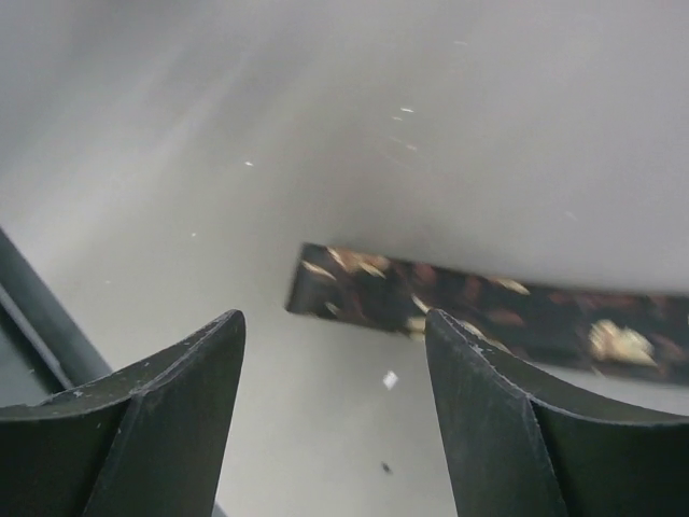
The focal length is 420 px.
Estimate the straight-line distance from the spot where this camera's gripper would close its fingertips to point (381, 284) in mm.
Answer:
54

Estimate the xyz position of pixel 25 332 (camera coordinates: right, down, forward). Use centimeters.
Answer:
(-19.8, 4.4, 25.9)

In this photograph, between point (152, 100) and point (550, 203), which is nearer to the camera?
point (550, 203)

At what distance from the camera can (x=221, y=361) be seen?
119mm

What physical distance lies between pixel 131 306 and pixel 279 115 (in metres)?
0.141

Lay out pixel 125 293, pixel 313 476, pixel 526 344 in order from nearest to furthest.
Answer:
pixel 526 344
pixel 313 476
pixel 125 293

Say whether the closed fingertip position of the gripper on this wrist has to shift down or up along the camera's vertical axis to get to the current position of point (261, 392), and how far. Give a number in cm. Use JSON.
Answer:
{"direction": "down", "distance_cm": 5.1}

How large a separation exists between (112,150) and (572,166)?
0.263 metres

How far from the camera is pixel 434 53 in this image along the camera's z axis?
0.743ft

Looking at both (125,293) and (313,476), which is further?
(125,293)

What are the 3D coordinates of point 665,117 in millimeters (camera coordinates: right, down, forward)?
(157, -70, 204)

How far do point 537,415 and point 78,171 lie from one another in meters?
0.289

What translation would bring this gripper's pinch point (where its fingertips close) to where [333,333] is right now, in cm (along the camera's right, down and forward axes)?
(-0.2, 1.8, 7.6)

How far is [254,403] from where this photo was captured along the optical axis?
0.230m

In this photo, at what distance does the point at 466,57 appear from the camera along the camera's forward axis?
223 millimetres

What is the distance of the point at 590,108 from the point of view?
0.210 m

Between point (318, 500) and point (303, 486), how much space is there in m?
0.011

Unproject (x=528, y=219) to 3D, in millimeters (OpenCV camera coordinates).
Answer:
(93, -22, 212)

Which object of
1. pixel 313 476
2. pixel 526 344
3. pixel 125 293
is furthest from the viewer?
pixel 125 293

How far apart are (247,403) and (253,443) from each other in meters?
0.022

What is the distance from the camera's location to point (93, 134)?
26.2cm

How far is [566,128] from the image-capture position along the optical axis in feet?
0.694

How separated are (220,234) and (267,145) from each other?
5.7 cm

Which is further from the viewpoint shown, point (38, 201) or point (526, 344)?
point (38, 201)

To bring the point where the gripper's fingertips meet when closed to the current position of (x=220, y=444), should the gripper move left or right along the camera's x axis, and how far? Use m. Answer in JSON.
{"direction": "left", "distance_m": 0.032}

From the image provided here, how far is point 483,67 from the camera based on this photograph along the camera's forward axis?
0.221 m

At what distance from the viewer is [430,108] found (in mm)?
225
